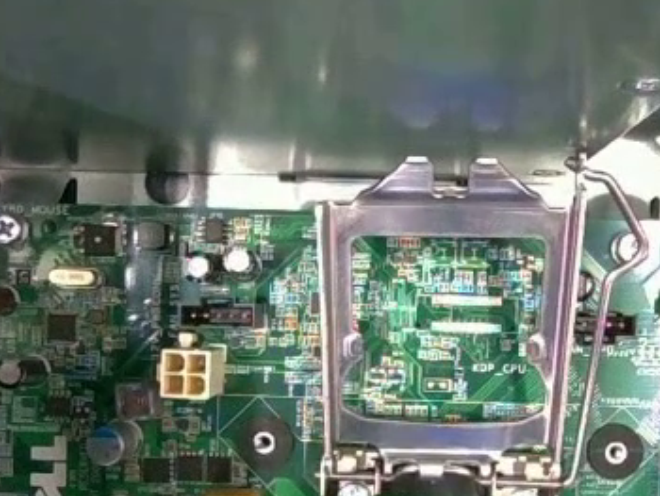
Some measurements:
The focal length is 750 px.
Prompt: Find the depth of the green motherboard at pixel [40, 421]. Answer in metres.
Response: 0.16 metres

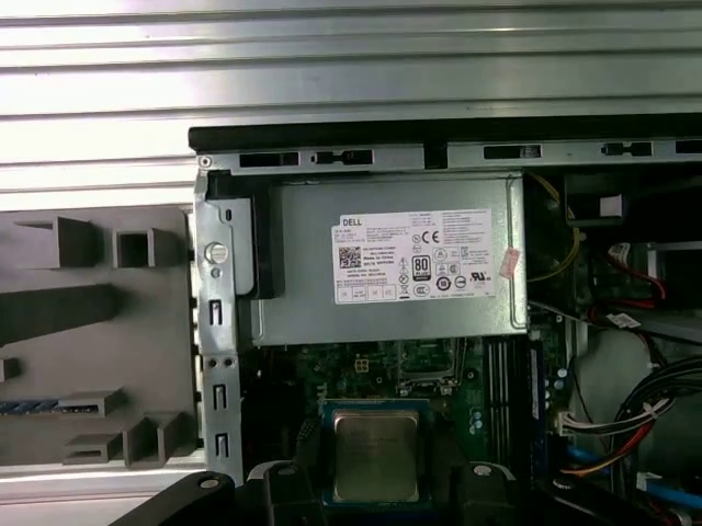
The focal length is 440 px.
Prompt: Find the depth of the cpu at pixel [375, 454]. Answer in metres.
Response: 0.15 metres

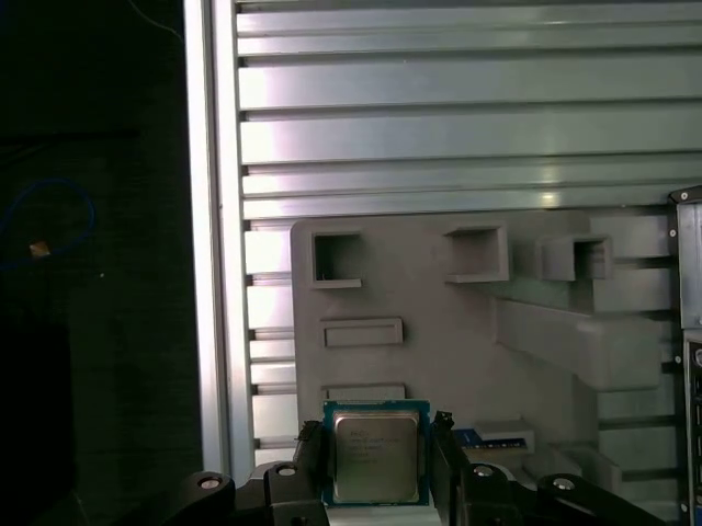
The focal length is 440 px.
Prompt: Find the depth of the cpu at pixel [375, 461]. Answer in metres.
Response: 0.15 metres

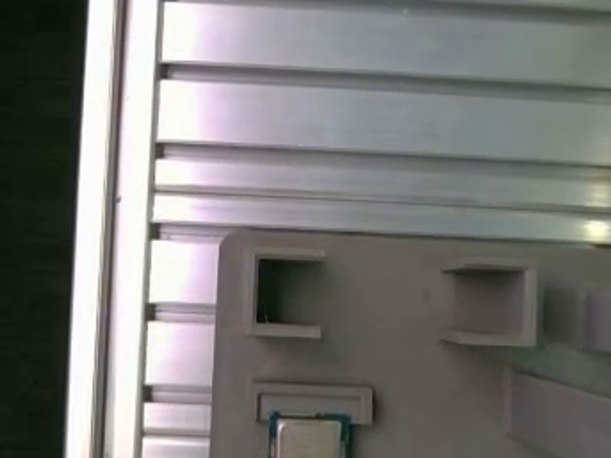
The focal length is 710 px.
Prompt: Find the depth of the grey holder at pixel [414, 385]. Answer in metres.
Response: 0.34 metres

